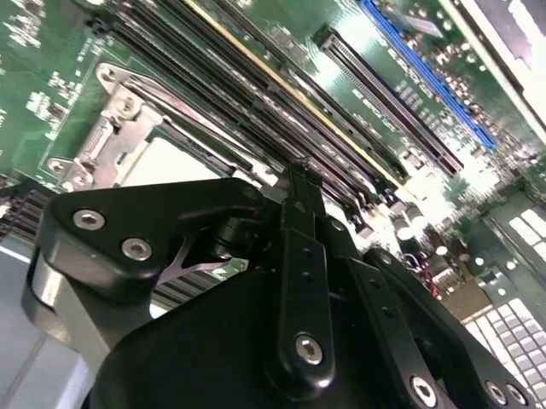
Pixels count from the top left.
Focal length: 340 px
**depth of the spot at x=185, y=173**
159 mm

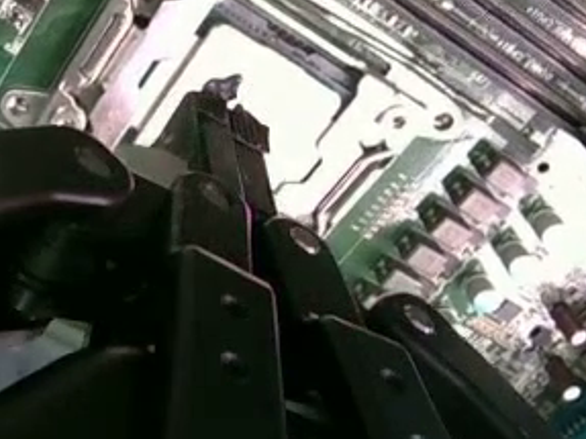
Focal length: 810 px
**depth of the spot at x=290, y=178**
213 mm

